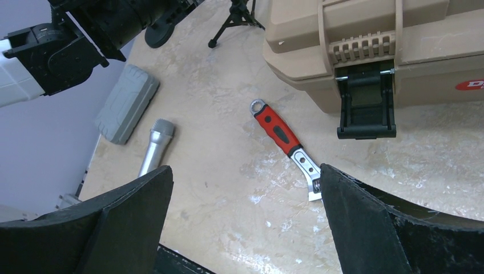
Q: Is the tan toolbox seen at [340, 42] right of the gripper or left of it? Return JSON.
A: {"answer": "right"}
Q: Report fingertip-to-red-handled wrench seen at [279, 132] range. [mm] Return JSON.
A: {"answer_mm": 280}
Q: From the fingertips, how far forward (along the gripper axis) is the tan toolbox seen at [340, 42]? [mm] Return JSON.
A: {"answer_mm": 124}
